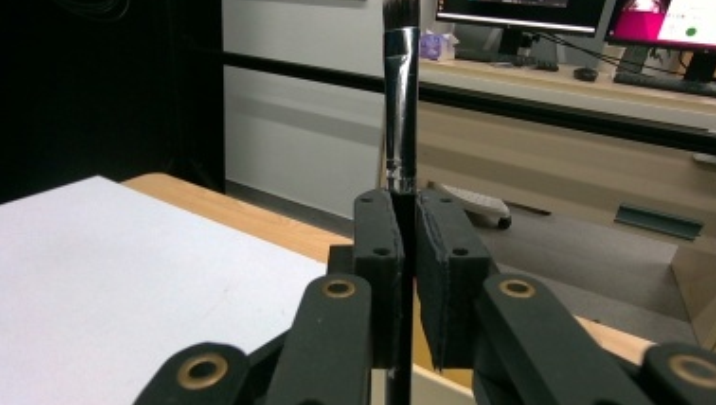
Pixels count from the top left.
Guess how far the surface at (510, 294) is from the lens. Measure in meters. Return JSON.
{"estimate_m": 0.068}
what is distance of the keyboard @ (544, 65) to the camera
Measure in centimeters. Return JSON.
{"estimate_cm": 140.4}
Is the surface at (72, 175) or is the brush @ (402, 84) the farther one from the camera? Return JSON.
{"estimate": "surface at (72, 175)"}
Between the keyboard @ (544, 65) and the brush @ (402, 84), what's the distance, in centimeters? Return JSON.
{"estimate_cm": 152.2}
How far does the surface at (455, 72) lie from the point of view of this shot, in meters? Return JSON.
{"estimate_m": 1.298}
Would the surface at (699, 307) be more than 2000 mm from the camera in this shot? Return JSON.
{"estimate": false}
